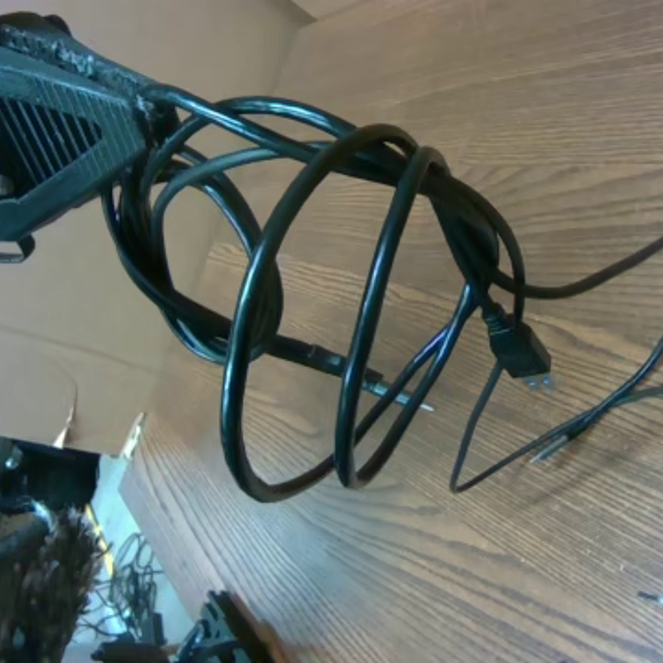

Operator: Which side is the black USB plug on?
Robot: right
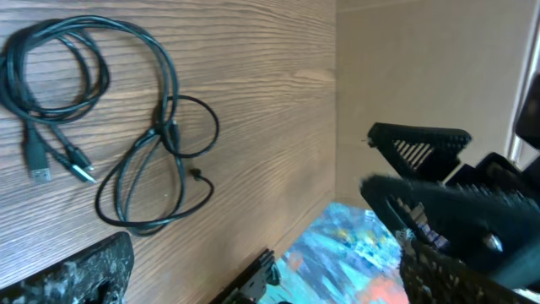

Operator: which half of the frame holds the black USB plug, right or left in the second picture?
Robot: left
